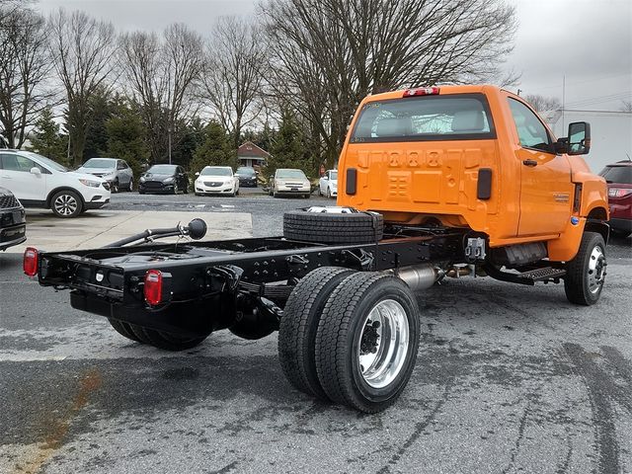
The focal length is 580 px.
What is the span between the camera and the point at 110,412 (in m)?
3.37

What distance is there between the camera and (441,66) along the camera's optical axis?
1146 inches

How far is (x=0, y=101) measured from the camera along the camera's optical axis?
3634 cm

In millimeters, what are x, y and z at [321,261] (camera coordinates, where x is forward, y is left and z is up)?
(3928, -37, -164)

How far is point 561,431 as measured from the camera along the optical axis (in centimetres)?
324

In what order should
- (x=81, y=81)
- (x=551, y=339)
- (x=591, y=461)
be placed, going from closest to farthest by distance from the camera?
(x=591, y=461)
(x=551, y=339)
(x=81, y=81)

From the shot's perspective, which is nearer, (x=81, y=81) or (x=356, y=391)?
(x=356, y=391)

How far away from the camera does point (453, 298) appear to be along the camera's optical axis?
22.2ft

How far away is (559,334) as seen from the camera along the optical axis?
5.35 metres

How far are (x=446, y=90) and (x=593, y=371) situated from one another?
2.81 m

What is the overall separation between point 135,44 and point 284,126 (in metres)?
20.0

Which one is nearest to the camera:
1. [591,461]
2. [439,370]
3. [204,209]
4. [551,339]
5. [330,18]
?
[591,461]

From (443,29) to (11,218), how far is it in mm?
25313

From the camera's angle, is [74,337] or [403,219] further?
[403,219]

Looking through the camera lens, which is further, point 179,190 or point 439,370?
point 179,190

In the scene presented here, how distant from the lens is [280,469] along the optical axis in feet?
9.00

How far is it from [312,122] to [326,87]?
345cm

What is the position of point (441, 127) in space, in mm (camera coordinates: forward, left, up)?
(5465, -1188, 1029)

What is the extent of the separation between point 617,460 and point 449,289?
4400 millimetres

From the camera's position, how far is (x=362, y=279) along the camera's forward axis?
3428mm

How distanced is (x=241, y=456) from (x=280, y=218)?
13.0 meters

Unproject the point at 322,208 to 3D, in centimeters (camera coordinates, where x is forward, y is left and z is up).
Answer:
(450, -5, 22)

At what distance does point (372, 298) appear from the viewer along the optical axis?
3.37 meters
